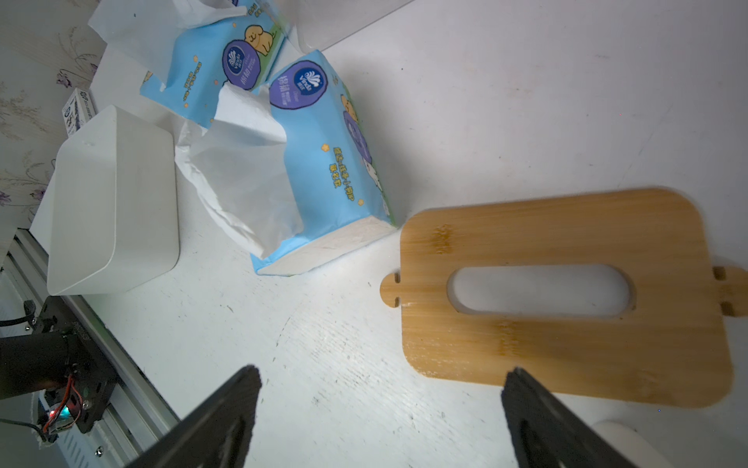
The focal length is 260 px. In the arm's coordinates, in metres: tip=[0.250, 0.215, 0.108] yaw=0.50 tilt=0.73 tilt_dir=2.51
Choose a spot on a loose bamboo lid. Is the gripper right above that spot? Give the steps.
Loose bamboo lid: pixel (526, 356)
Going straight down, the gripper lands at: (427, 335)
Gap right in the image ≈ 0.062 m
Gap up in the image ≈ -0.008 m
Image right, in the arm's axes = (cos(yaw), sin(yaw)) = (cos(0.50), sin(0.50)) = (0.878, 0.479)
Image up, in the arm's axes = (-sin(yaw), cos(yaw)) = (-0.479, 0.878)
Move = gap right · image right + gap up · image up = 0.062 · (0.878, 0.479) + (-0.008) · (-0.479, 0.878) = (0.058, 0.023) m
Goal = tip + move = (0.250, 0.215) + (0.058, 0.023) = (0.308, 0.238) m
Length of the move = √(0.058² + 0.023²) = 0.062 m
Lined up (within 0.02 m)? 0.062 ≥ 0.02, so no
